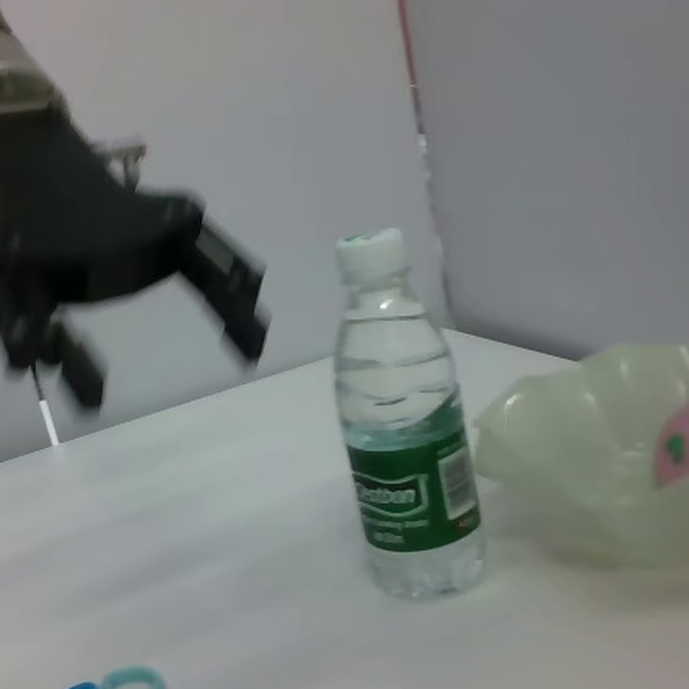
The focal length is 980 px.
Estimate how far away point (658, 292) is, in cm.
68.6
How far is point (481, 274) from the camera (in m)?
0.912
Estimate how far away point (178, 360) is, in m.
0.911
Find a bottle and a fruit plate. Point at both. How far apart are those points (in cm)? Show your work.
Bottle: pixel (399, 406), depth ≈ 44.8 cm
Fruit plate: pixel (569, 438), depth ≈ 57.3 cm
Offset across the image ≈ 11.3 cm
Depth offset = 57.3 − 44.8 = 12.5 cm
Total distance = √(offset across the image² + depth offset²) = √(11.3² + 12.5²) = 16.9 cm
